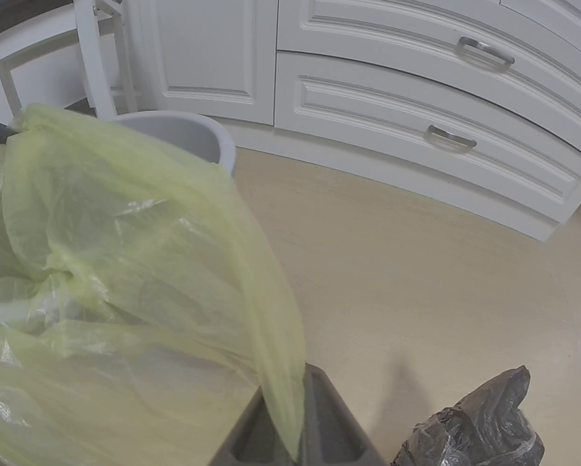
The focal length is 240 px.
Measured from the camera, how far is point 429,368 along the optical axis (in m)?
0.276

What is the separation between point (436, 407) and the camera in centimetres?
23.9

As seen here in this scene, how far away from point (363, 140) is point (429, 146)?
0.147 metres

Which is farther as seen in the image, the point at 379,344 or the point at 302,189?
the point at 302,189

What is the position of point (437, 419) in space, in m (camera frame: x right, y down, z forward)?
(0.132, 0.165, 0.162)

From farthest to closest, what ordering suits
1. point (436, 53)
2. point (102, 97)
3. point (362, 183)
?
1. point (362, 183)
2. point (436, 53)
3. point (102, 97)

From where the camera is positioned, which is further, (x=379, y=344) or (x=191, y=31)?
(x=191, y=31)

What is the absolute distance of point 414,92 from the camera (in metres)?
0.411

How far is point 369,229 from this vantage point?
0.460 m

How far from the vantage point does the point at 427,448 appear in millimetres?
144

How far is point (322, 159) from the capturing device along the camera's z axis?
0.598 metres

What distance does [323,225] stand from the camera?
1.507ft

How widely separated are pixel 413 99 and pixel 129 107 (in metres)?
0.716

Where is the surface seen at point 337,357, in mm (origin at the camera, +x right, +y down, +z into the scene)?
(60, 158, 287)

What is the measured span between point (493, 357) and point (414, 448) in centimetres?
24.1

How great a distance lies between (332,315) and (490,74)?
1.683ft

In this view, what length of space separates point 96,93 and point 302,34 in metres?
0.385

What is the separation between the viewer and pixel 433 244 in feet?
1.459

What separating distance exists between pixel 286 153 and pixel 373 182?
9.26 inches

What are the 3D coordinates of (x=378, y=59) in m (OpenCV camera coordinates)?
(0.167, -0.330, 0.393)

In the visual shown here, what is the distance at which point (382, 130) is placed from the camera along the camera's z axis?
490mm

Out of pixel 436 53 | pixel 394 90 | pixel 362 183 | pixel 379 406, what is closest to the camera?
pixel 379 406

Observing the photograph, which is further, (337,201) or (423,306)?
(337,201)
